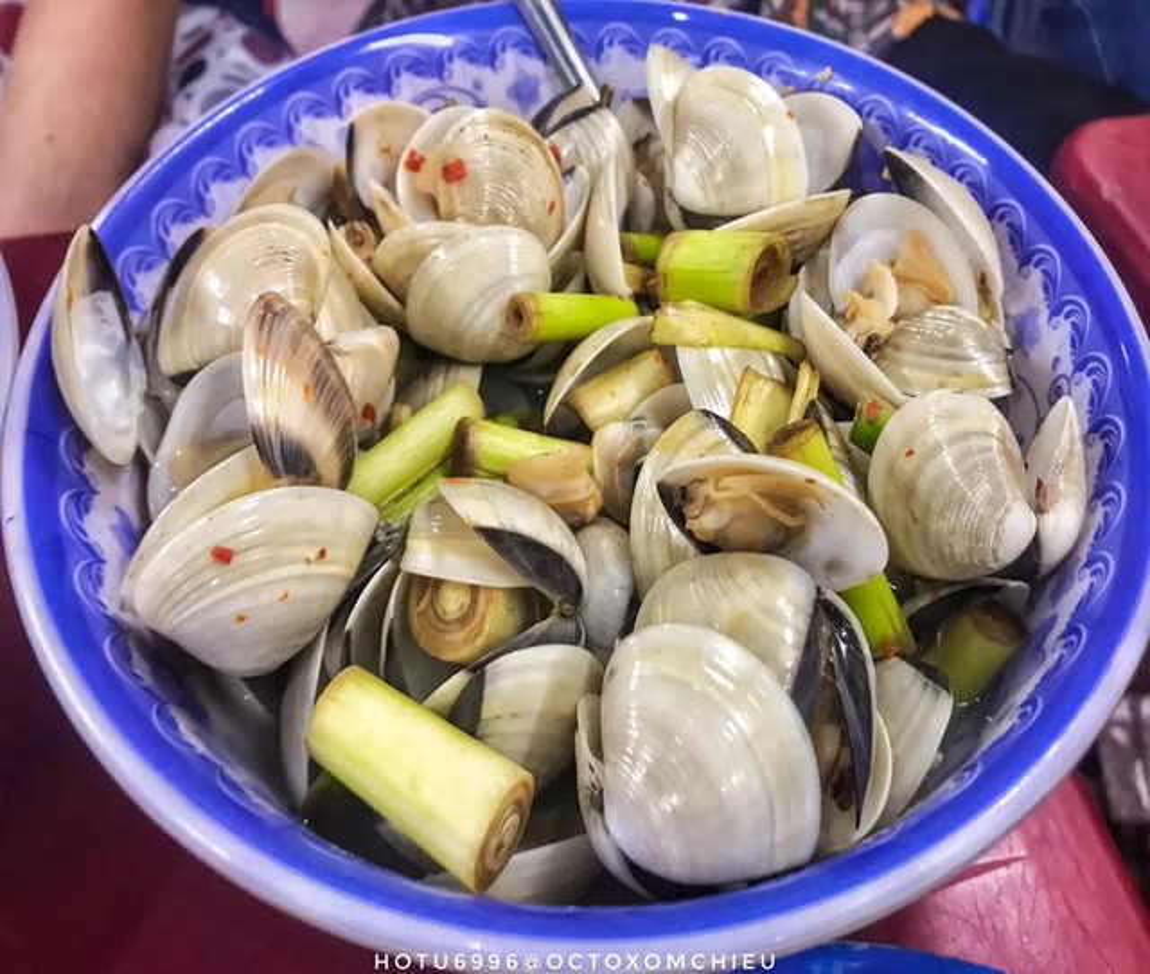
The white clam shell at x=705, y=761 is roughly 5.1 cm across.
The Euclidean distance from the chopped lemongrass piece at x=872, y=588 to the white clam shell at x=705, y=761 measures 6.5 cm.
